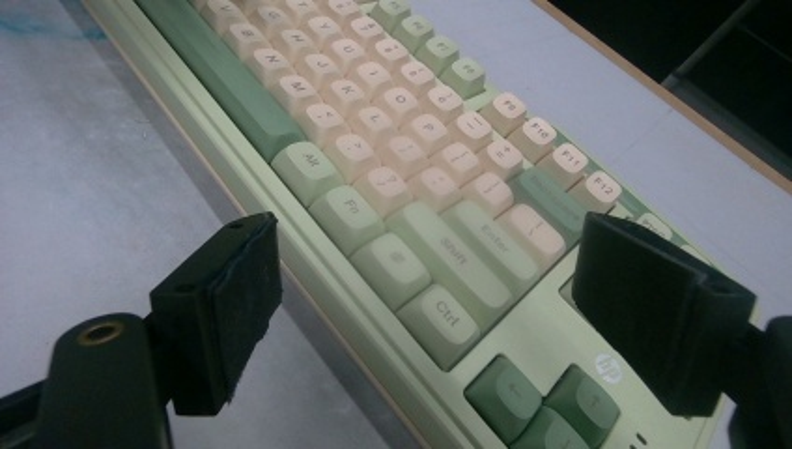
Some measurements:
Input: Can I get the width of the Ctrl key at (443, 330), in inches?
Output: ~0.8 inches.
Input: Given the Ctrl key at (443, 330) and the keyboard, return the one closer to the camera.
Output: The Ctrl key.
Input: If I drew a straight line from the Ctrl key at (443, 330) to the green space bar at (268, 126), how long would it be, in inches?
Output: ~3.7 inches.
